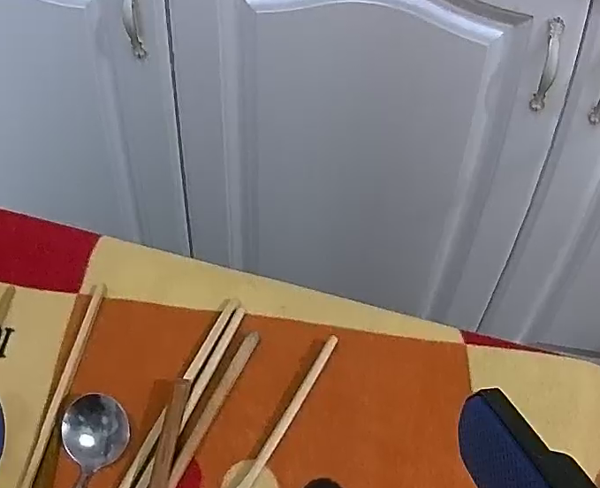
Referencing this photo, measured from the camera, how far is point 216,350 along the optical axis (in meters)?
0.325

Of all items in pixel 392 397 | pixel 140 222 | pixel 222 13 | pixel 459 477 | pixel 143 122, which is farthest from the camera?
pixel 140 222

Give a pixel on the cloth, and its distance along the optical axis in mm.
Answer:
(560, 391), 317 mm

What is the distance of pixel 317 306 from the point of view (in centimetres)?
36.1

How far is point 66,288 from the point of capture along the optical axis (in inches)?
14.16

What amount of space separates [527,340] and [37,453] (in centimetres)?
73.0

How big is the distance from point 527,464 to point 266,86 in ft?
1.823

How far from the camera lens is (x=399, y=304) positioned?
2.592ft

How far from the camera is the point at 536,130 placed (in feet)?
1.831

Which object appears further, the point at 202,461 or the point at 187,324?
the point at 187,324

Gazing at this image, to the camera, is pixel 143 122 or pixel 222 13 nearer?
pixel 222 13

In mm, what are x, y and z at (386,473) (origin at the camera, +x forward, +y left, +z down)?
(276, -50, 124)

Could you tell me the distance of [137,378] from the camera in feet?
1.019

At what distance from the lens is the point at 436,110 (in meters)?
0.572

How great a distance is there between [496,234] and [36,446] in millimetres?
580

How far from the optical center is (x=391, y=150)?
617mm

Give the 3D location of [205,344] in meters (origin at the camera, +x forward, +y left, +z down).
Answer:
(0.328, 0.058, 0.062)

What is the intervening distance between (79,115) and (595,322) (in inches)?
31.35
